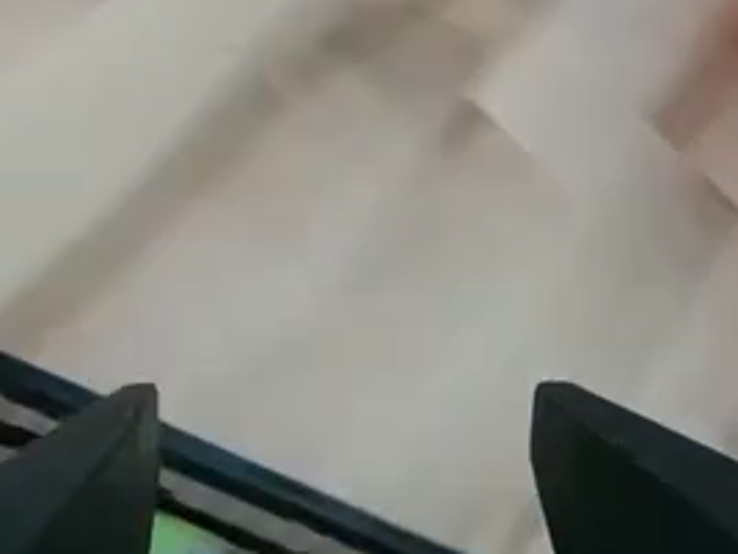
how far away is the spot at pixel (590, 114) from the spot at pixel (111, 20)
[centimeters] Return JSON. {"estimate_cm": 14.9}
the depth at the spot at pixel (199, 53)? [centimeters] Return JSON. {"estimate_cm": 23.9}
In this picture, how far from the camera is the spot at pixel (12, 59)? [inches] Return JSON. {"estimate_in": 8.5}
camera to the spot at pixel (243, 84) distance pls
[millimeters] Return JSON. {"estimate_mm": 242}
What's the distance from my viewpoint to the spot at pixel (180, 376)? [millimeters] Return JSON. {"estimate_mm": 208}
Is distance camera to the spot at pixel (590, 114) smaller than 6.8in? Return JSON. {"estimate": false}
